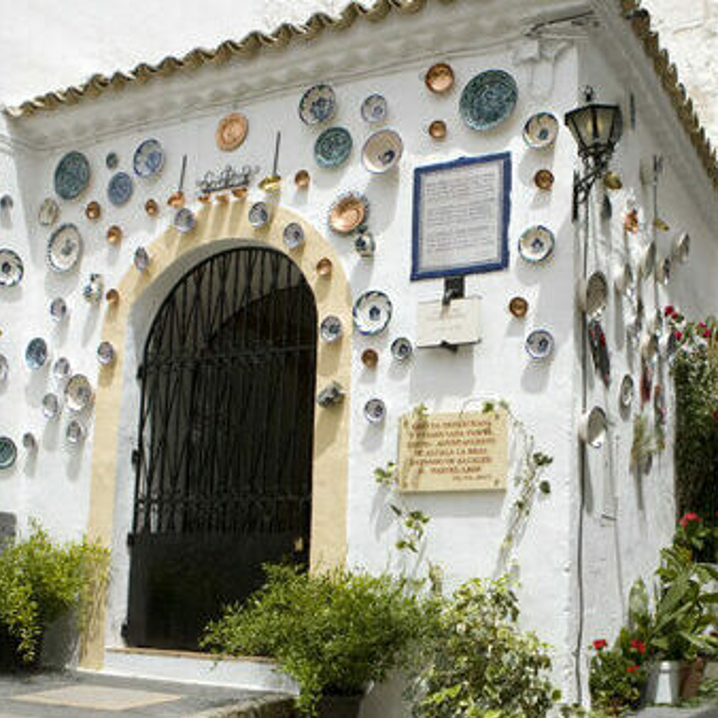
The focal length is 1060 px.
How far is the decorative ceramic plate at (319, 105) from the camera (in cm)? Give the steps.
Edge pixels: (317, 84), (317, 125)
Real size ≈ 27.1 cm
Size in the image = 125 − 84 = 41 px
Distance = focal length × real size / size in the image = 1060 × 27.1 / 41 = 700.6 cm
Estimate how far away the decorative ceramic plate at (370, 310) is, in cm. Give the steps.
Edge pixels: (373, 290), (373, 335)
Real size ≈ 27.5 cm
Size in the image = 335 − 290 = 45 px
Distance = focal length × real size / size in the image = 1060 × 27.5 / 45 = 647.8 cm
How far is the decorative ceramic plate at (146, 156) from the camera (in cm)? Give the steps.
Edge pixels: (149, 138), (149, 178)
Real size ≈ 28.4 cm
Size in the image = 178 − 138 = 40 px
Distance = focal length × real size / size in the image = 1060 × 28.4 / 40 = 752.6 cm
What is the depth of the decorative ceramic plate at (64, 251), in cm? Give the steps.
Edge pixels: (65, 223), (65, 272)
Real size ≈ 36.2 cm
Size in the image = 272 − 223 = 49 px
Distance = focal length × real size / size in the image = 1060 × 36.2 / 49 = 783.1 cm
